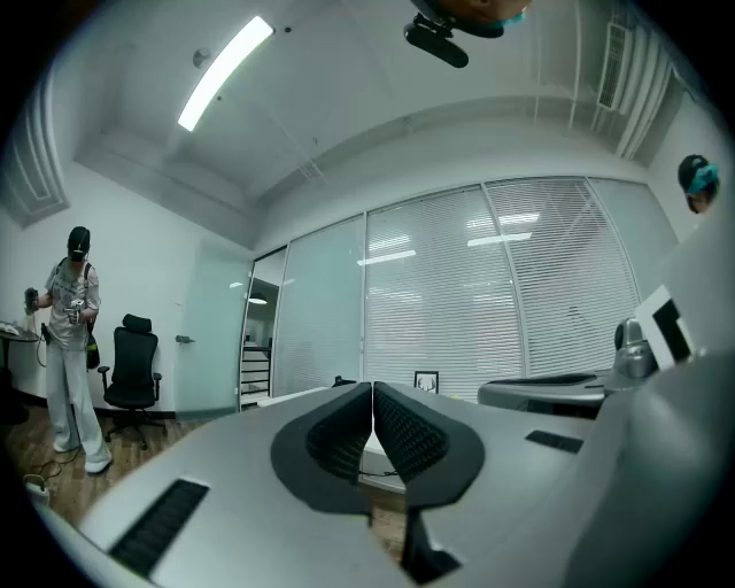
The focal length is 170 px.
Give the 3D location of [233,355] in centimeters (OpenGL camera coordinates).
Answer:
(-190.5, -84.9, -199.3)

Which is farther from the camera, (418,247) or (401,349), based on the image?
(418,247)

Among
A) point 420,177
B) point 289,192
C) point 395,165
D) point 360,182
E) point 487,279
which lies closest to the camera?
point 487,279

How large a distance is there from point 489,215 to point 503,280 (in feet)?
1.674

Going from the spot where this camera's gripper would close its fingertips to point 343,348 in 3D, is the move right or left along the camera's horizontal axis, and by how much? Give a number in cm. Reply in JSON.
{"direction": "left", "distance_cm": 21.5}

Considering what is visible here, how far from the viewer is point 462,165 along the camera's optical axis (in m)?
1.234

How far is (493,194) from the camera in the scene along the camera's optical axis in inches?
42.02

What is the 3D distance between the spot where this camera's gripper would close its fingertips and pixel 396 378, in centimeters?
114.9

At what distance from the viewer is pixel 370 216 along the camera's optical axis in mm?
1559

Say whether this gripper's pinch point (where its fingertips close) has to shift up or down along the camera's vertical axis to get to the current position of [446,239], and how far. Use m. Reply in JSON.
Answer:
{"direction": "up", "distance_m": 0.464}

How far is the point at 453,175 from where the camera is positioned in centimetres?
125.5

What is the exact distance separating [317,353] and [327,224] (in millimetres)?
1312

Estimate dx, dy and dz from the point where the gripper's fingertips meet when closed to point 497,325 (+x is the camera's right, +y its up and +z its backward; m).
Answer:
(0.777, -0.134, -0.805)

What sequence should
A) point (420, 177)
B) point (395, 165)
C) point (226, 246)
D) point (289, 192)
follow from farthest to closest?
point (289, 192)
point (226, 246)
point (395, 165)
point (420, 177)

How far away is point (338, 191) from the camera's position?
185.8 centimetres

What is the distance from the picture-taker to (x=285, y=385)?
5.038 ft

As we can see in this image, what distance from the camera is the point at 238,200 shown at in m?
2.255

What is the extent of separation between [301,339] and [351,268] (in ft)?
2.726

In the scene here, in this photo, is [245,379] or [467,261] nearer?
[467,261]

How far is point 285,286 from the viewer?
6.101ft

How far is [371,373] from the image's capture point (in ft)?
3.950

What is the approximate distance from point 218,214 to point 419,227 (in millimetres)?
2831

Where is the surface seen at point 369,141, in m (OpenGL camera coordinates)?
(-0.007, 1.968, -1.795)

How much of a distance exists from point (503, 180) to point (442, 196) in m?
0.533

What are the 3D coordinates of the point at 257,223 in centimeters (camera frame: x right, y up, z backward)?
(-194.4, 124.8, -258.4)

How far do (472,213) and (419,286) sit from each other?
707 mm

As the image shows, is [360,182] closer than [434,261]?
No
